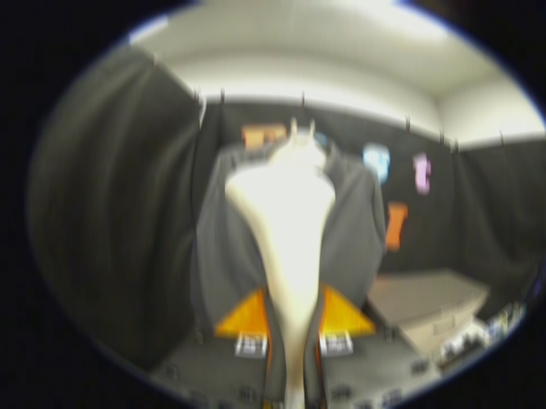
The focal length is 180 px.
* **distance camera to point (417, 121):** 101.2 cm
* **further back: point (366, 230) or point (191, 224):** point (191, 224)
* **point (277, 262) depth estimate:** 11.6 cm
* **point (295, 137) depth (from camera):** 41.5 cm
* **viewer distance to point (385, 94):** 105.4 cm
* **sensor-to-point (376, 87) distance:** 106.2 cm
